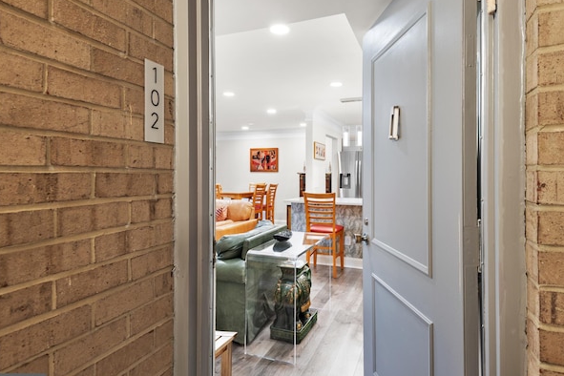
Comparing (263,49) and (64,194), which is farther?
(263,49)

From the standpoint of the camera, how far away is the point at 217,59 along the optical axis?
11.0 feet

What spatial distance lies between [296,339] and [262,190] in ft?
13.8

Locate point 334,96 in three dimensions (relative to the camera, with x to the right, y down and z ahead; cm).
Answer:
(82, -141, 489)

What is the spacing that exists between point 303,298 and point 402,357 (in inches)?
49.5

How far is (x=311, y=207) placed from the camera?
4068 mm

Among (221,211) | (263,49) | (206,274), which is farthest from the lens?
(221,211)

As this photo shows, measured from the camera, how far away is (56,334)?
0.66 meters

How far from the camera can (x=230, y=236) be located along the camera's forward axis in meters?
2.59

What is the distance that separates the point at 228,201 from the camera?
5.15 metres

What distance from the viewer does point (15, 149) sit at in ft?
1.96

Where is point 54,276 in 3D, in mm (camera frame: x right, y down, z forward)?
(-474, 185, 661)

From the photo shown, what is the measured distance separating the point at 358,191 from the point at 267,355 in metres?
5.67

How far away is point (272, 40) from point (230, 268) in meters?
2.02

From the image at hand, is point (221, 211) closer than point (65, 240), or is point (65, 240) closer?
point (65, 240)

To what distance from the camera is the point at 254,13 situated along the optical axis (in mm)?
1820

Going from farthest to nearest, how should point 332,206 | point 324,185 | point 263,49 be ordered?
point 324,185 → point 332,206 → point 263,49

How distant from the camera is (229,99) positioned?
5.14 metres

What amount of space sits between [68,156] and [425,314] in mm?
1196

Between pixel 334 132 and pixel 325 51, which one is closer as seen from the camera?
pixel 325 51

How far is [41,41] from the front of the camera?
64 cm

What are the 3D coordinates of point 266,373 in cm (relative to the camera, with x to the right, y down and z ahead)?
(-10, 121, 205)

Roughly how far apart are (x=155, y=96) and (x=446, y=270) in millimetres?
1039
